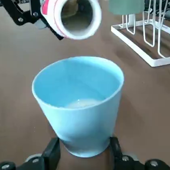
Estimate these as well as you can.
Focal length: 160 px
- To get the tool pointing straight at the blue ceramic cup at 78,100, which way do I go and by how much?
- 0.9 cm left; 3.9 cm up.
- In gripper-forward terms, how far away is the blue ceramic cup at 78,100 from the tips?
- 2.2 cm.
